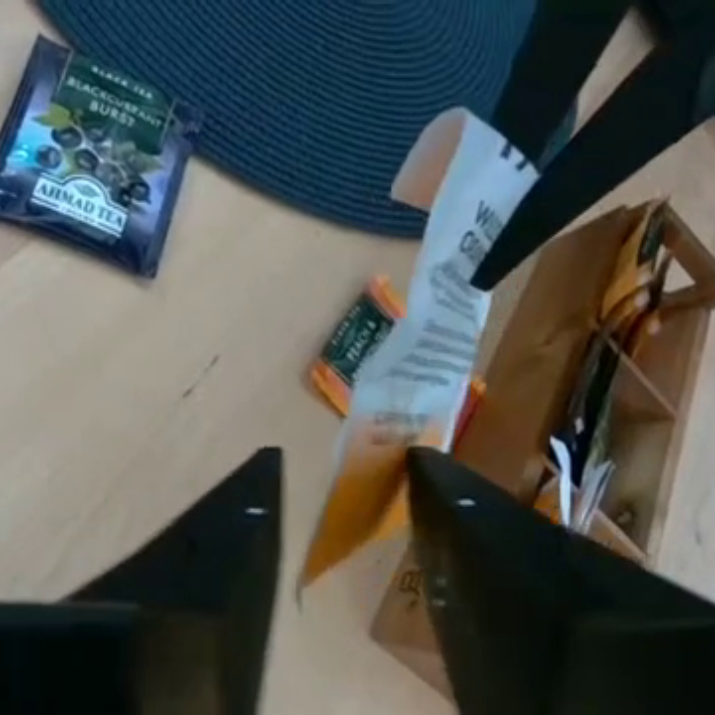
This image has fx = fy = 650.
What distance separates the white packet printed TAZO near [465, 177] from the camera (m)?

0.096 m

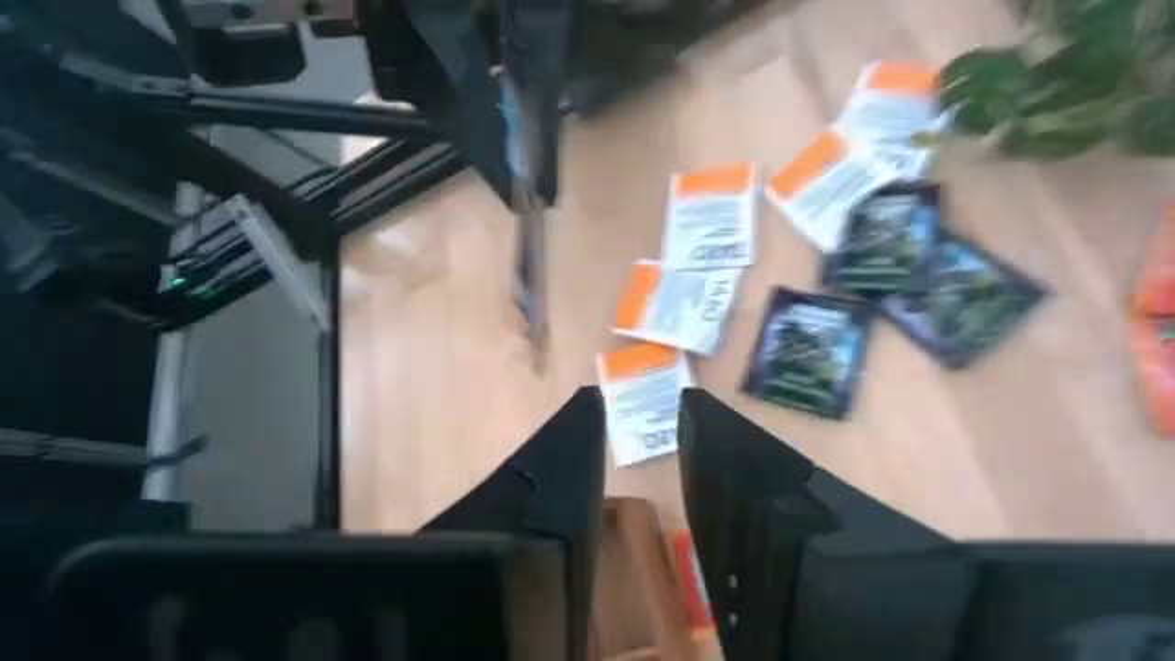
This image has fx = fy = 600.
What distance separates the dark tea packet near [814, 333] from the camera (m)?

0.374 m

